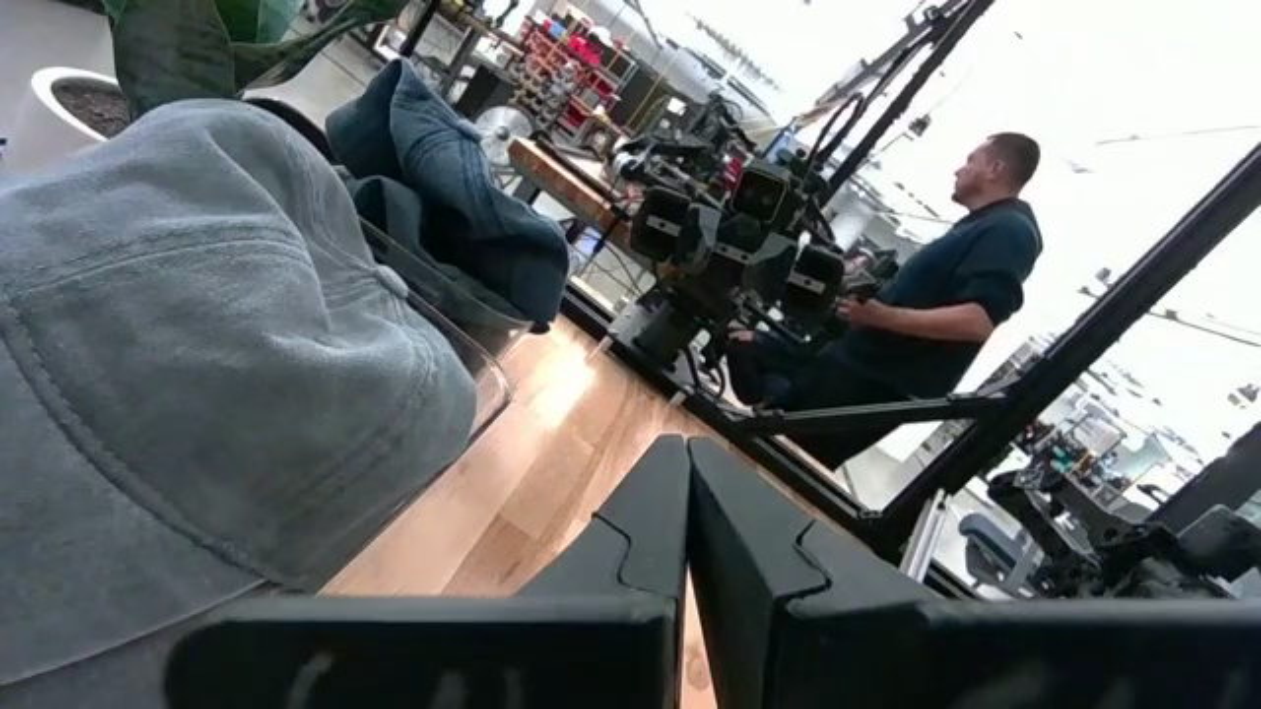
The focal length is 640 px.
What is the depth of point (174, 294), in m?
0.177
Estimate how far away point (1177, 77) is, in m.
3.203
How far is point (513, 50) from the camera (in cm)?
397.8
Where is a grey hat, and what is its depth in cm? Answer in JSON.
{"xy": [239, 404], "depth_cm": 18.0}
